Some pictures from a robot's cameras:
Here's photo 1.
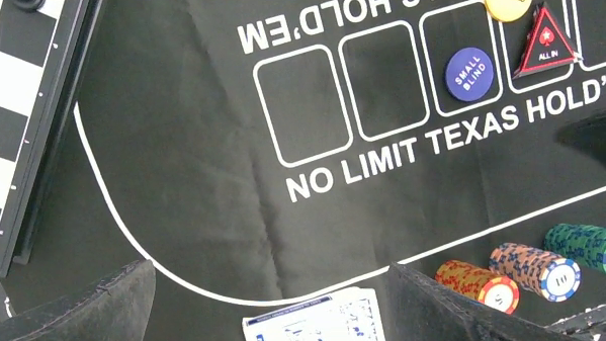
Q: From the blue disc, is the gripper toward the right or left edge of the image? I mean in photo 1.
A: left
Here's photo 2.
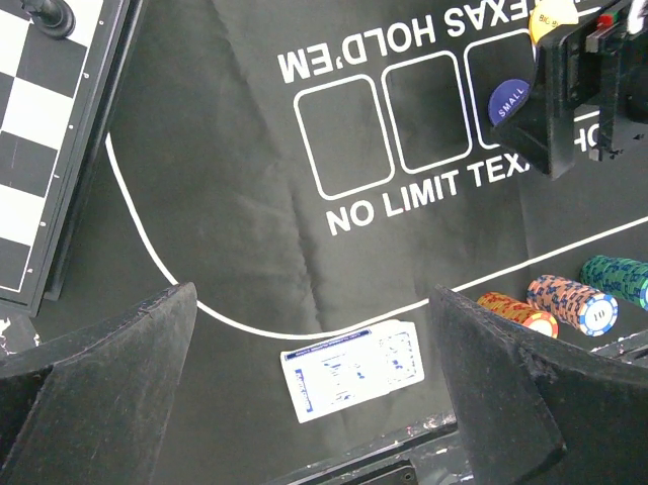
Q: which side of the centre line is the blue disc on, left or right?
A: right
